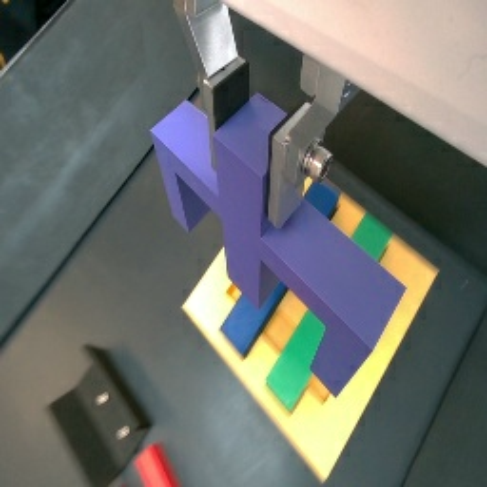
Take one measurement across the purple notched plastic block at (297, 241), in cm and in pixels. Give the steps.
Actual size ≈ 15.6 cm
Endpoints: (177, 107), (380, 333)
Size in pixels = √((380 - 177)² + (333 - 107)²) = 304 px
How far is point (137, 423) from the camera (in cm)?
37.9
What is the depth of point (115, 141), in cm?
52.2
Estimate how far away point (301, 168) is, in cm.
11.6
